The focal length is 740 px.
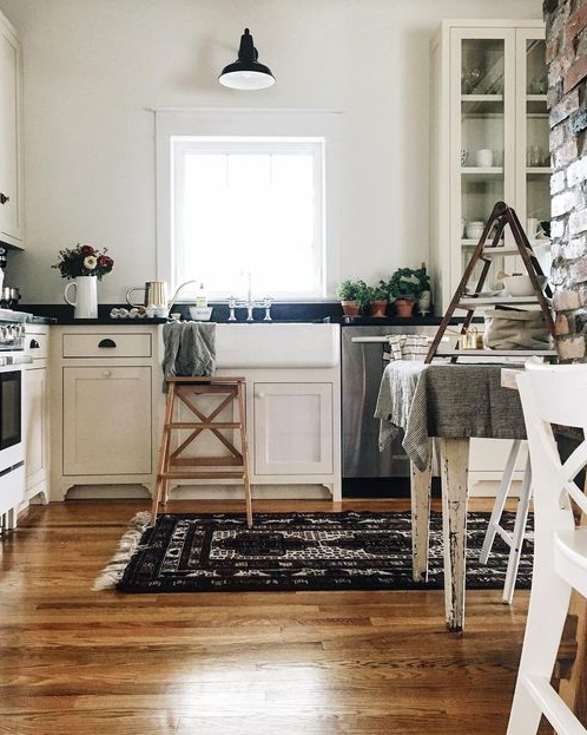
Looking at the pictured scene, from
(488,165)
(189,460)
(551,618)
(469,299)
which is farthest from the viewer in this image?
(488,165)

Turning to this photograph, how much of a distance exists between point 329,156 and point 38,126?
1.68m

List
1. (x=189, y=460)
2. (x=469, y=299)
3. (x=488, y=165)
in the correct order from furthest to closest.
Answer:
(x=488, y=165) → (x=189, y=460) → (x=469, y=299)

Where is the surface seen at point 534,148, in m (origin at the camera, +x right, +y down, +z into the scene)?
(1.35, -1.22, 4.17)

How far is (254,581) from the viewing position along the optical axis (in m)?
2.44

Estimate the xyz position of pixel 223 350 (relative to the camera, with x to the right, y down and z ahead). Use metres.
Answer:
(-0.35, -0.08, 3.68)

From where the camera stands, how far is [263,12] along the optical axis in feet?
14.1

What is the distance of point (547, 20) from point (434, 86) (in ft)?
8.04

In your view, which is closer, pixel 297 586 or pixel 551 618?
pixel 551 618

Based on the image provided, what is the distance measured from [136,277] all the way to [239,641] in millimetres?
2744

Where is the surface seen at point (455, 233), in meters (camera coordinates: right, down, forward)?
(0.90, -0.74, 4.12)

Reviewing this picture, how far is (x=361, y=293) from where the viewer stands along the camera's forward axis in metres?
4.15

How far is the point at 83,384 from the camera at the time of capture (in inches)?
148

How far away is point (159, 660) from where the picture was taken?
1.84 metres

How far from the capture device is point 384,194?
172 inches

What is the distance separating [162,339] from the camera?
12.2 ft

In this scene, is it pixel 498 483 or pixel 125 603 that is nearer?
pixel 125 603

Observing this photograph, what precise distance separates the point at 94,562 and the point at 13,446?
27.1 inches

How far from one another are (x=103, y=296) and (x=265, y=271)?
0.98 m

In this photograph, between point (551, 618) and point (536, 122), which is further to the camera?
point (536, 122)

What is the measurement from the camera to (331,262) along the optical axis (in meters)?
4.37

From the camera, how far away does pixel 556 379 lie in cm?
93

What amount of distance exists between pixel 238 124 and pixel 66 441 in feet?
6.70
